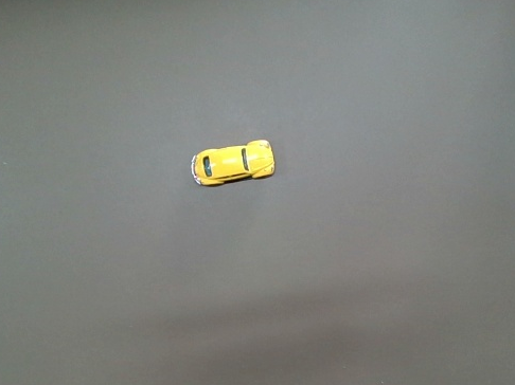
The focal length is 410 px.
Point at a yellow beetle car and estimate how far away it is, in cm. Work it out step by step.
Pixel: (215, 166)
Endpoints: (191, 171), (273, 156)
Span in the image = √((273 - 191)² + (171 - 156)²) = 83 px
Real span ≈ 10.9 cm
Depth = focal length × real span / span in the image = 410 × 10.9 / 83 = 53.8 cm
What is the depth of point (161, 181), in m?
0.562
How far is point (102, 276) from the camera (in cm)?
57.8
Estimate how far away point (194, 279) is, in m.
0.579
